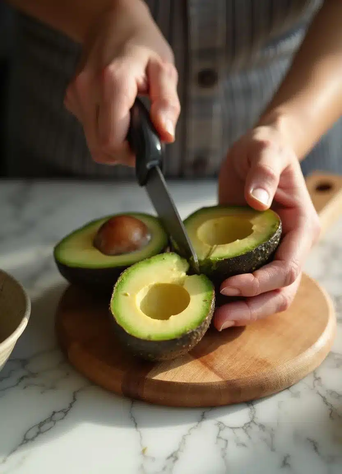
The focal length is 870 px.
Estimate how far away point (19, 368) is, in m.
0.682
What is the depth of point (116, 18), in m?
0.783
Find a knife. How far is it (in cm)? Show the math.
Location: (155, 177)
Edges: (135, 99), (196, 272)
Size in pixels = √((196 - 135)² + (272 - 99)²) = 183 px
True size ≈ 15.1 cm
Distance from the camera = focal length × true size / size in pixels = 870 × 15.1 / 183 = 71.8 cm
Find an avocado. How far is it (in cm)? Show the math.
Location: (108, 248)
Edges: (58, 269), (162, 226)
Size in pixels = √((162 - 58)² + (269 - 226)²) = 113 px
True size ≈ 9.3 cm
Distance from the camera = focal length × true size / size in pixels = 870 × 9.3 / 113 = 71.6 cm
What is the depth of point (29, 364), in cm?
68.6
